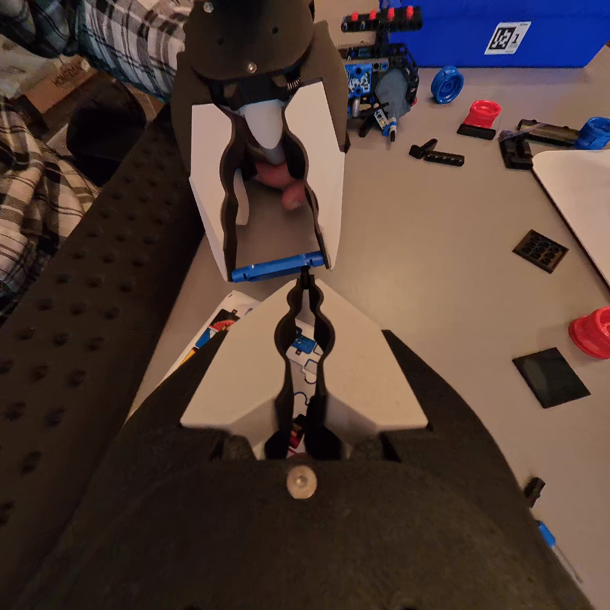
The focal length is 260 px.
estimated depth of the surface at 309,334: 18 cm
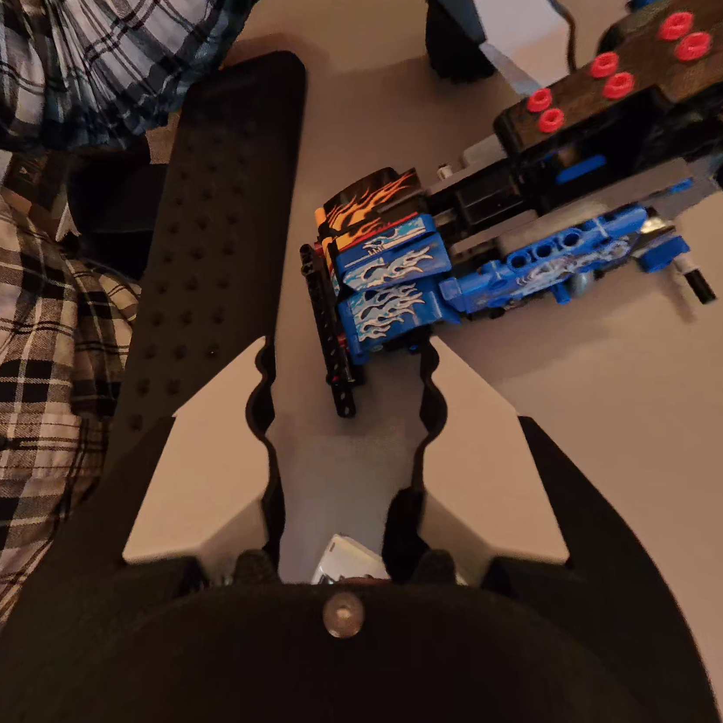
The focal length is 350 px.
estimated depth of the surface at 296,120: 24 cm
